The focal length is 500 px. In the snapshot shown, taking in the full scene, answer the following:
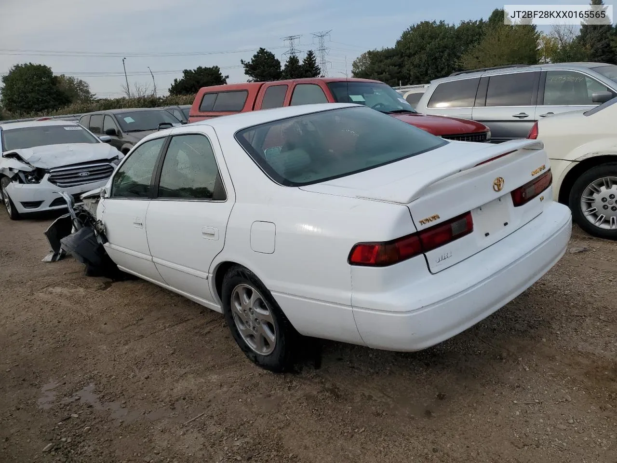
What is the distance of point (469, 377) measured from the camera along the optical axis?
294 centimetres

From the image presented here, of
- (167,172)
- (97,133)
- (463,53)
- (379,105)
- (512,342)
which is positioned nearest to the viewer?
(512,342)

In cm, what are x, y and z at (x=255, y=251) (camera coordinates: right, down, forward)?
(-30, 11, 288)

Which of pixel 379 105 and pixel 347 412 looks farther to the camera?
pixel 379 105

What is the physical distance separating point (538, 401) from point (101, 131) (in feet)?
41.2

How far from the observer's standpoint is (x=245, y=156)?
10.3 ft

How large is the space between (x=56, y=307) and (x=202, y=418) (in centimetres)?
262

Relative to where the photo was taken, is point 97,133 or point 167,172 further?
point 97,133

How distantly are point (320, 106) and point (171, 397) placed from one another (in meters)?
2.34

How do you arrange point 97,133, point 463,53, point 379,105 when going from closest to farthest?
1. point 379,105
2. point 97,133
3. point 463,53

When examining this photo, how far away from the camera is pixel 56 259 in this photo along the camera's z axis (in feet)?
20.5

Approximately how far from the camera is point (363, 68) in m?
77.2

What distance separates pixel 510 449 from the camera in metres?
2.35

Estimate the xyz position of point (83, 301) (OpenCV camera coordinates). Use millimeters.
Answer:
(-2173, 673, 4875)

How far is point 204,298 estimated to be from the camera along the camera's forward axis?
3.64 meters

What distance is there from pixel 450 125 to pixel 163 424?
17.8 ft

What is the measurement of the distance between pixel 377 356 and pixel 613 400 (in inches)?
52.2

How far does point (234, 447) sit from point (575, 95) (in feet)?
22.4

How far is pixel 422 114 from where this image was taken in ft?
26.0

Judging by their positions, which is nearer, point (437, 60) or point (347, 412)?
point (347, 412)

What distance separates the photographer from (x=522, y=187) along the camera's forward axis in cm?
302

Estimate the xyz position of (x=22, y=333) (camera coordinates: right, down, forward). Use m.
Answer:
(-2.42, 0.86, 4.27)

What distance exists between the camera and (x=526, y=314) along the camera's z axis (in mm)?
3627
